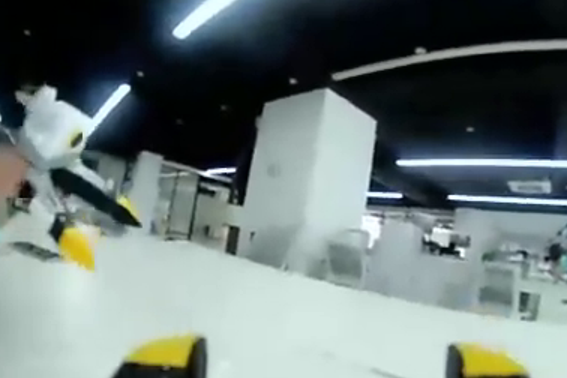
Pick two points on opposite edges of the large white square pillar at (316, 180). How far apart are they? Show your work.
True span ≈ 125.8 cm
Edges: (251, 169), (366, 190)
Span in pixels = √((366 − 251)² + (190 − 169)²) = 117 px
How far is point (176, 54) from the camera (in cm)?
285.8
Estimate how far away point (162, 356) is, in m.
0.08
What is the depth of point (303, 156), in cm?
297.5
